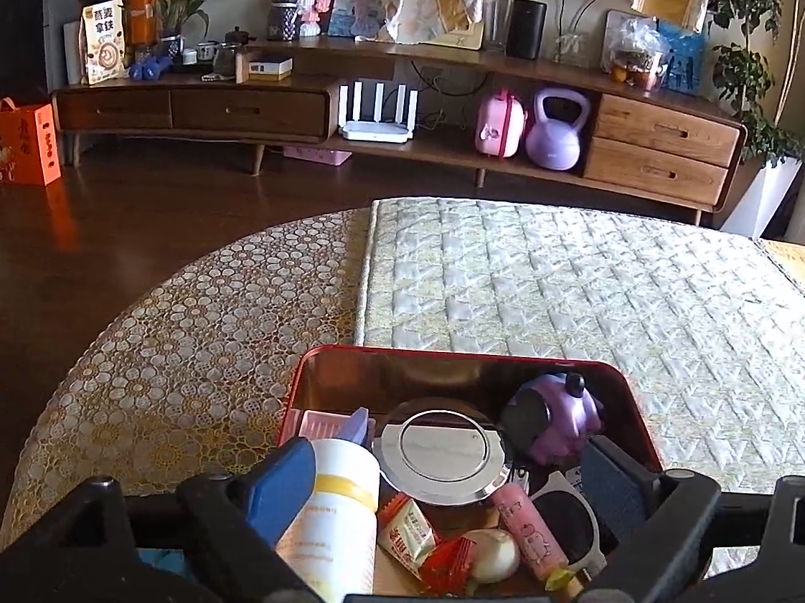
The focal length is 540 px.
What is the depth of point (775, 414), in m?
0.37
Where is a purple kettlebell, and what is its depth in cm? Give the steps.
Pixel: (552, 142)
Edges: (533, 123), (579, 133)
Apparent size = √((579 - 533)² + (133 - 123)²) = 47 px
True size ≈ 14.7 cm
Distance from the camera = focal length · true size / apparent size = 540 · 14.7 / 47 = 168.9 cm
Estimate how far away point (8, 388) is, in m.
0.87
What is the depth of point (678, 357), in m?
0.42
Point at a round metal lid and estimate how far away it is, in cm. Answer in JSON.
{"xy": [437, 452], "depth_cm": 27.3}
